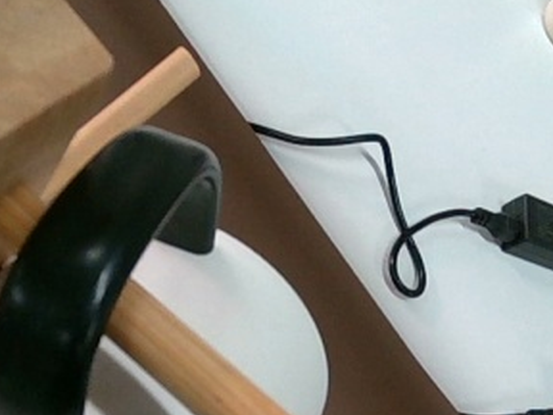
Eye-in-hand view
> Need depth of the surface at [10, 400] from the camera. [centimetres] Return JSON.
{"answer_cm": 9.9}
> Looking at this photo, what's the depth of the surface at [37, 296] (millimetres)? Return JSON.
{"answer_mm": 99}
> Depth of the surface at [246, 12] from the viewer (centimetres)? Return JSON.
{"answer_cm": 58.5}
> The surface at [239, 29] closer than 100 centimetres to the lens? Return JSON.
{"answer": true}
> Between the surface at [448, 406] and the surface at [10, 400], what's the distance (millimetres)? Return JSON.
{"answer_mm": 479}
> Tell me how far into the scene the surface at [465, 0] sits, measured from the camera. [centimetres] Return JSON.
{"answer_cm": 72.0}
